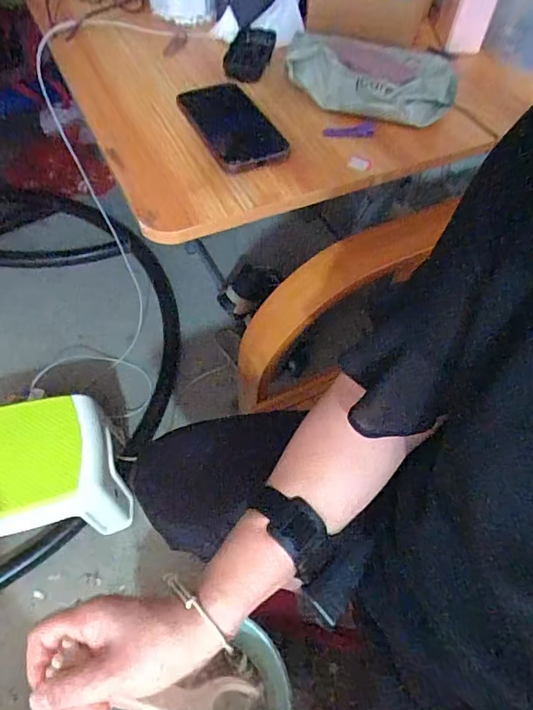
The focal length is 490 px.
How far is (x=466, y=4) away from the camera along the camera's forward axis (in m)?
0.646

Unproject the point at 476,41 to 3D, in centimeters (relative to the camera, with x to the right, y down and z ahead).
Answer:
(29.5, -44.1, 68.3)

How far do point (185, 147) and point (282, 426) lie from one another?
1.139ft

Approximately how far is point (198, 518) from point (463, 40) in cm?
73.3

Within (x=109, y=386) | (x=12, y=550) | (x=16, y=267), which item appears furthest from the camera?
(x=16, y=267)

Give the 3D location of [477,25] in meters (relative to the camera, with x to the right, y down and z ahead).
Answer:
(0.291, -0.455, 0.670)

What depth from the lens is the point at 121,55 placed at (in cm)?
66.1

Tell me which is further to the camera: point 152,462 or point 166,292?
point 166,292

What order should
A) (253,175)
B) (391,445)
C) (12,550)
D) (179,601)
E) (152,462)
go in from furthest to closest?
(12,550), (152,462), (253,175), (391,445), (179,601)

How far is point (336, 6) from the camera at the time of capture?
2.063 ft

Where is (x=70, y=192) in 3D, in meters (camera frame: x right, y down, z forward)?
(-0.607, -0.503, 1.504)

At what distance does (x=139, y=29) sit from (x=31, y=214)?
87.5cm

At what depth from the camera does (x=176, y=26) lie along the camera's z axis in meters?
0.704

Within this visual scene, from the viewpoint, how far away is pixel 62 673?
30.6 cm

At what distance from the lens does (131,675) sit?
0.298 metres

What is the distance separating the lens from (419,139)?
0.549 metres

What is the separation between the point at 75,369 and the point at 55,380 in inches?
1.89

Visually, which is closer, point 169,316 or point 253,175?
point 253,175

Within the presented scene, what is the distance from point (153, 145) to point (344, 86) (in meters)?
0.237

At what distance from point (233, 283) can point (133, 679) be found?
37.92 inches

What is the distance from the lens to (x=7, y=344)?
130.0 cm

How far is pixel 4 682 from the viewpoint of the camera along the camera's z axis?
0.799m
